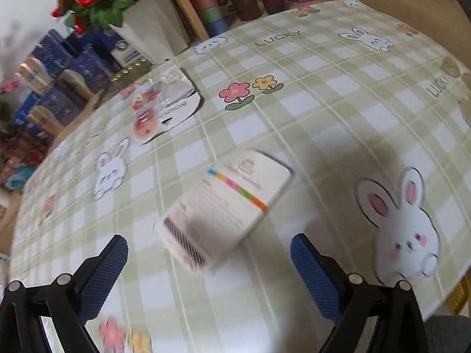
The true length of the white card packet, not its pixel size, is 4.4 inches.
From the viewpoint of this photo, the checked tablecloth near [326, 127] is 6.5 inches away.
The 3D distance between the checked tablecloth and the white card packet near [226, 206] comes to 4.7 inches.
